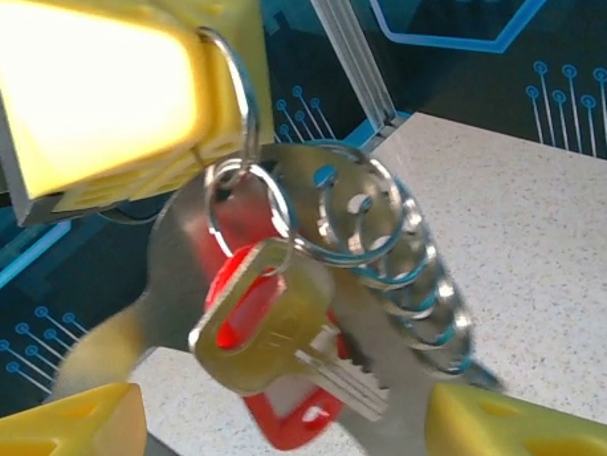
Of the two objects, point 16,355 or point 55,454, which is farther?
point 16,355

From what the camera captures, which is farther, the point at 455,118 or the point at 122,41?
the point at 455,118

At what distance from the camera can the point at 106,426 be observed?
0.252ft

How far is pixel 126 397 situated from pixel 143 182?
3.8 cm

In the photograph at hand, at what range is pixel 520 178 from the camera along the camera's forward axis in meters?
0.695

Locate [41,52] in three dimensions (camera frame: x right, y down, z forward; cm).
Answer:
(-4.0, -2.7, 7.6)

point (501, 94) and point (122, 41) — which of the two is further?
point (501, 94)

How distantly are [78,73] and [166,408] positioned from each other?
0.693 metres

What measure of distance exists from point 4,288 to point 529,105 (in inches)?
30.31

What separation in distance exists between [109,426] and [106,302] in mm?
803

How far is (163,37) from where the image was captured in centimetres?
7.2

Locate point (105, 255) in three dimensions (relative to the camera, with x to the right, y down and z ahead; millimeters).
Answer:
(-308, 42, 792)

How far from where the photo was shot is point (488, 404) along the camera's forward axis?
0.083m

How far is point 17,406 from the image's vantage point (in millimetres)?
800

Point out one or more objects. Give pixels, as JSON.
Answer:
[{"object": "red key", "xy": [305, 419]}, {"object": "keyring", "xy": [343, 381]}, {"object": "brass-coloured key", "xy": [264, 333]}]

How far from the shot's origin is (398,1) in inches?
29.04

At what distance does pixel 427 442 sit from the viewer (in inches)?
3.84

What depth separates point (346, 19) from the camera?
32.92 inches
